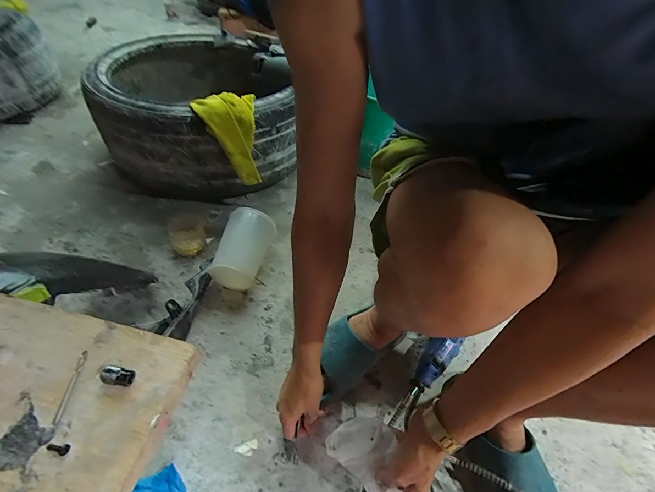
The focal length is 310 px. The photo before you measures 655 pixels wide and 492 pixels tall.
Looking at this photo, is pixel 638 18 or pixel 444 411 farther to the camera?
pixel 444 411

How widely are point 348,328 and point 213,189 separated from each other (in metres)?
0.507

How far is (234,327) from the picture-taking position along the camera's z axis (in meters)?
0.640

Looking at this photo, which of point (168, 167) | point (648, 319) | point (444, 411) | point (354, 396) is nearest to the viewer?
point (648, 319)

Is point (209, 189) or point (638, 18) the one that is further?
point (209, 189)

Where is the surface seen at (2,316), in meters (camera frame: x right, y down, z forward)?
(-0.229, 0.049, 0.220)

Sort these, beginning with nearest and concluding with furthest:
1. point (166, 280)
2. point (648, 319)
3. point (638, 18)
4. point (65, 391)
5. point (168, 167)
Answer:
point (638, 18)
point (65, 391)
point (648, 319)
point (166, 280)
point (168, 167)

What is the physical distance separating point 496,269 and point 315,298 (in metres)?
0.260

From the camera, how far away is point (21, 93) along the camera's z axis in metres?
1.066

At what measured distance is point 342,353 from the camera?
1.786ft

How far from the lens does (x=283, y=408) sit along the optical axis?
0.466 metres

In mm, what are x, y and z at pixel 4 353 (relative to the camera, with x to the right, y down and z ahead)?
(-211, 70, 203)

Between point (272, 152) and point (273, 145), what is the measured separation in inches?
0.73

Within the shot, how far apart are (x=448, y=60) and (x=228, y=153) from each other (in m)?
0.586

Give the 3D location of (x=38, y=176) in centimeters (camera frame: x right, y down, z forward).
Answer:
(-81.6, -19.6, 88.0)

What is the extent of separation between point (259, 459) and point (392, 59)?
22.47 inches

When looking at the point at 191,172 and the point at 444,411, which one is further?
the point at 191,172

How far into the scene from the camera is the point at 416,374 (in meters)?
0.585

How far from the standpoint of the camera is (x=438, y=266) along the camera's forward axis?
224mm

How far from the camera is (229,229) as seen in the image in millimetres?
677

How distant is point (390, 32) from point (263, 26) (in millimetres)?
1499

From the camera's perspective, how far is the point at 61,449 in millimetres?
172

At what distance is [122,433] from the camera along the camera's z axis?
0.601ft
